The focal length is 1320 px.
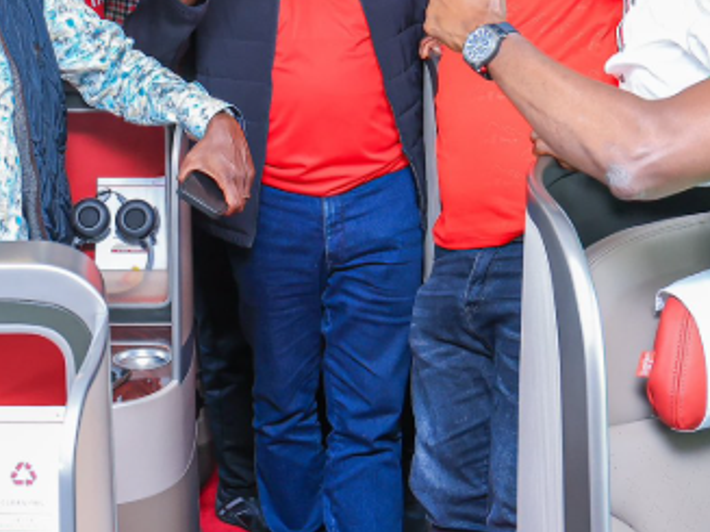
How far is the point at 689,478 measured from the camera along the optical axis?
2232 millimetres

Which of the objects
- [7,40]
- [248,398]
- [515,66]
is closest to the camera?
[515,66]

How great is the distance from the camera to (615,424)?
2.18m

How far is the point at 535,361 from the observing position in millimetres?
2337

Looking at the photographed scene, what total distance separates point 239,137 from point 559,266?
45.3 inches

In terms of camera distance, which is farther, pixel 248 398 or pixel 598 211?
pixel 248 398

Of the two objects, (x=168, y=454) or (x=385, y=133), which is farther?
(x=385, y=133)

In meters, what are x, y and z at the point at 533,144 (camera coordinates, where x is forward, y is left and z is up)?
(2.96, -0.39, 0.27)

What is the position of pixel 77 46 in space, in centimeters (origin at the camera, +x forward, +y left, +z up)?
(294, 63, 50)

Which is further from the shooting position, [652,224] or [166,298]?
[166,298]

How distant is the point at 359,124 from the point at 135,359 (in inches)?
33.8

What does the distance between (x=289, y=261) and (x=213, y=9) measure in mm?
689

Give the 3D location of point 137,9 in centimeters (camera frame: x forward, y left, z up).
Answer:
(341, 57, 67)

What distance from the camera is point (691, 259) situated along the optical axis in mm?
2344

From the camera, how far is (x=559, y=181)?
2435 mm

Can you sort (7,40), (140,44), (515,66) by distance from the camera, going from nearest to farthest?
(515,66) → (7,40) → (140,44)

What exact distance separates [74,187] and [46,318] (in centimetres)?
189

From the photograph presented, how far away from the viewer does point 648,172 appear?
2.02 metres

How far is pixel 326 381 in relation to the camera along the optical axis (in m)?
3.58

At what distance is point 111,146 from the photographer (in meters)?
3.40

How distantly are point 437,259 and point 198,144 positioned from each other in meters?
0.65

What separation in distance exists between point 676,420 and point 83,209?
1.70m

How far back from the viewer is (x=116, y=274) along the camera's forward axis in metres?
3.33
